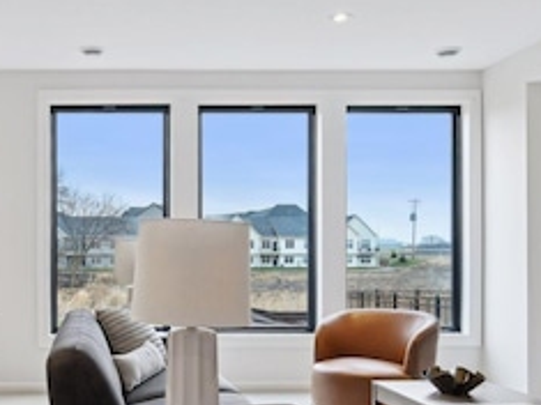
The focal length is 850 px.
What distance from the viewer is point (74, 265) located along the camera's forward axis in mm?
6642

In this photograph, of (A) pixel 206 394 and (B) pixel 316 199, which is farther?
(B) pixel 316 199

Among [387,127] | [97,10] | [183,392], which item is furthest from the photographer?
[387,127]

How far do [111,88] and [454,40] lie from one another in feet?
8.32

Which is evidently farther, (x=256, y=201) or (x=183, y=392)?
(x=256, y=201)

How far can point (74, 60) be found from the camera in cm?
622

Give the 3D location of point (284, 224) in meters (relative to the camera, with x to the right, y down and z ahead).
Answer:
(0.09, 0.18, 7.01)

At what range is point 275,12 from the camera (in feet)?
17.0

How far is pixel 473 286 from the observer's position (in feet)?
23.1

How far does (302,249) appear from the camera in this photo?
700cm

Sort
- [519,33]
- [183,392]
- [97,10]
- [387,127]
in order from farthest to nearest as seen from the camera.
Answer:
[387,127]
[519,33]
[97,10]
[183,392]

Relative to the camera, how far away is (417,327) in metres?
5.59

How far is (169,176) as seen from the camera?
6.72 meters

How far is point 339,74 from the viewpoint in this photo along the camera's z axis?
6968 mm

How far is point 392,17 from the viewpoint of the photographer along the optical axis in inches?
213

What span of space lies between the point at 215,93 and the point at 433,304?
2.48m

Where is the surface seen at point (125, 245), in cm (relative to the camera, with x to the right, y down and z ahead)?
(-91, 27, 521)

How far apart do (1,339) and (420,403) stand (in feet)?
11.7

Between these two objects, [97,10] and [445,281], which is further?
[445,281]

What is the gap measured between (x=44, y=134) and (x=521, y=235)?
11.9 ft

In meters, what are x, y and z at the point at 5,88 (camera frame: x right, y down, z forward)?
(-2.08, -0.90, 6.46)

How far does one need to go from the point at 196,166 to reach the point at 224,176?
29 centimetres

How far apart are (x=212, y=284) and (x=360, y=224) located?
481 centimetres
